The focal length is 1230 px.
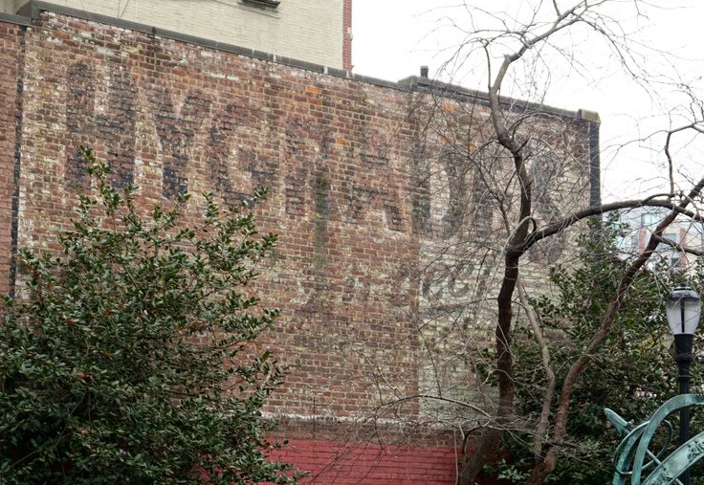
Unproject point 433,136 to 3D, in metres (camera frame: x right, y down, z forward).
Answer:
(1.29, -1.67, 19.41)

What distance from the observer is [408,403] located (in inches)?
722

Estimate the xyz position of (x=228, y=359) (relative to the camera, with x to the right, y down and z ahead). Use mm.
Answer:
(-1704, 1606, 16965)

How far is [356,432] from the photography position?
57.9ft

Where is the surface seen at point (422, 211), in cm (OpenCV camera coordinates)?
(109, -47, 1905)

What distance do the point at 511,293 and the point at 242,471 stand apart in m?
4.00

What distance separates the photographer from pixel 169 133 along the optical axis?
17.1 m

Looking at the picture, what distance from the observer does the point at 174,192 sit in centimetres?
1701

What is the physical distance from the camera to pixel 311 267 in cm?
1791

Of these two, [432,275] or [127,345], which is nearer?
[127,345]

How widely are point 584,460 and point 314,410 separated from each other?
387 cm

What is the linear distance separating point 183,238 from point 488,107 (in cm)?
659

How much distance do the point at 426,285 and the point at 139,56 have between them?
547cm

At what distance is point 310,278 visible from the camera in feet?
58.6

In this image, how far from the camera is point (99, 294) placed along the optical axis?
571 inches

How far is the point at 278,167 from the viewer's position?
1794 centimetres

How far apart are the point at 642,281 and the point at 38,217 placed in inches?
338

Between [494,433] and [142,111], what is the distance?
6515 millimetres

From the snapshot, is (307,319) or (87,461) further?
(307,319)

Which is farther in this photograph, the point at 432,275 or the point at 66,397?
the point at 432,275

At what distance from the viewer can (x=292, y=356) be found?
17544 mm
